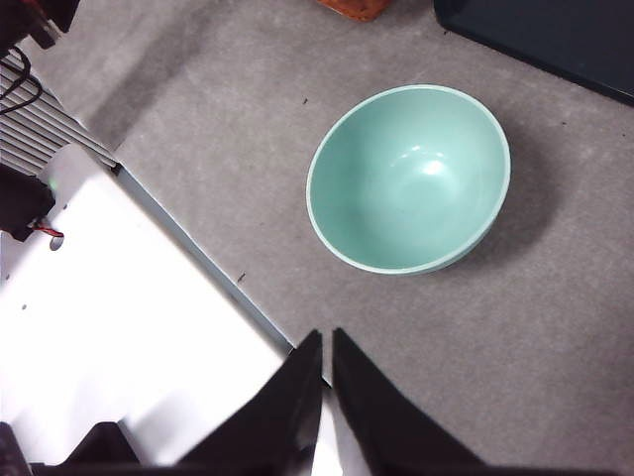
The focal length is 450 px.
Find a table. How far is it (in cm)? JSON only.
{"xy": [555, 328], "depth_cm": 25.3}
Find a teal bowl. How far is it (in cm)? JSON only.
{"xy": [408, 178], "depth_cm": 31.2}
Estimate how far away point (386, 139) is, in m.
0.302
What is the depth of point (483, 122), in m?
0.243
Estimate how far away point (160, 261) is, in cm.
38.7
